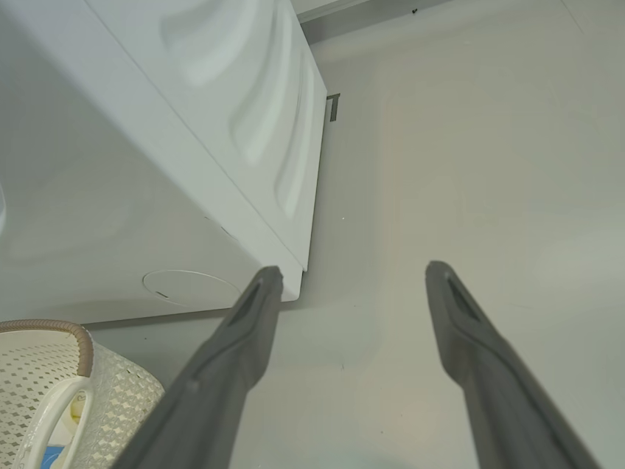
**Question:** What is the true 3D distance from the spot at pixel [178, 12] to the spot at pixel [112, 201]?
**Answer:** Approx. 18.1 cm.

**Question:** For this image, determine the depth of the spot at pixel [588, 234].
**Answer:** Approx. 40.1 cm.

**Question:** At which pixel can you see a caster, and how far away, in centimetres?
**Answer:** Caster not visible.

**Question:** Measure the floor at [548, 183] to the spot at pixel [526, 153], straight line.
**Answer:** Approx. 6.8 cm.

**Question:** What's the z-distance of the washing machine at [105, 147] from the camera?
**Answer:** Approx. 28.5 cm.

